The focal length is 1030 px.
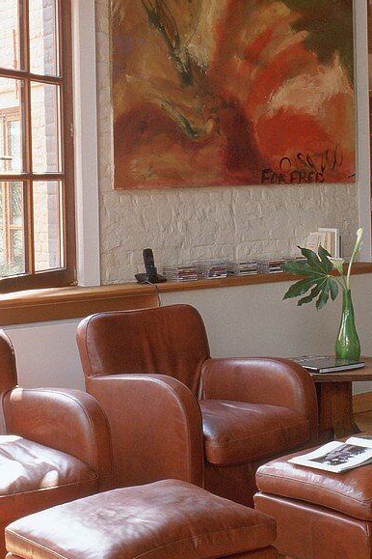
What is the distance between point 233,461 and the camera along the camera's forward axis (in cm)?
430

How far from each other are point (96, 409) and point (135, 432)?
17.7 inches

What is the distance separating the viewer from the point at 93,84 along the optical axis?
5.59 m

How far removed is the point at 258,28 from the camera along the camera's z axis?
624 centimetres

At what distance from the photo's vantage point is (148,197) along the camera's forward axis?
5.87m

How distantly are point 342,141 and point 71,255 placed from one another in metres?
2.09

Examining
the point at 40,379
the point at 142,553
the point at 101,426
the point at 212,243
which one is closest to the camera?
the point at 142,553

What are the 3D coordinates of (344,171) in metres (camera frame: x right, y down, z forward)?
(1.05, -0.71, 6.73)

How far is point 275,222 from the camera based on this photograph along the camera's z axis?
6454 mm

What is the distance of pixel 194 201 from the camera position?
19.9ft

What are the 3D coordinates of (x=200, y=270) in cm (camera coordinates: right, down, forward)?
(9, -5, 592)

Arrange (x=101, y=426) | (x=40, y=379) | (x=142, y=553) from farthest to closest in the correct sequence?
(x=40, y=379)
(x=101, y=426)
(x=142, y=553)

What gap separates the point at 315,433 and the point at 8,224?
189cm

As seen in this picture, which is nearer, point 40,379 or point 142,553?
point 142,553

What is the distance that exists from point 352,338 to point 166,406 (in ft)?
5.23

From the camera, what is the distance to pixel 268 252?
6.43m

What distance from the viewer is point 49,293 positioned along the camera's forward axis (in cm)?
536

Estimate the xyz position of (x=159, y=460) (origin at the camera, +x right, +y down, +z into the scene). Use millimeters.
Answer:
(-108, 743, 4317)

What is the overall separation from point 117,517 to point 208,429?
121 centimetres

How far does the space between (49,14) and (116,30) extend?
14.7 inches

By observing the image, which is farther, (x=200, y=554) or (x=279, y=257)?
(x=279, y=257)

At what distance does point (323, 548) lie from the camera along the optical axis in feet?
11.9

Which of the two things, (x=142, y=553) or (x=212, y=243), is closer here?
(x=142, y=553)
